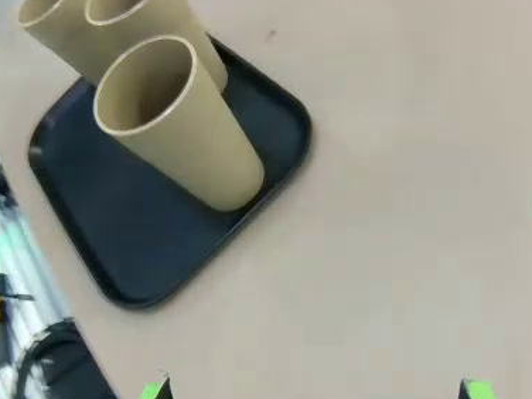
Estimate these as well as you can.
The breadth of the cup at column 162, row 129 is about 0.08 m.
distance from the black tray at column 142, row 235 to the cup at column 162, row 129 is roughly 0.18 m
Along the camera's viewing axis, the cup at column 162, row 129 is 0.33 m out.
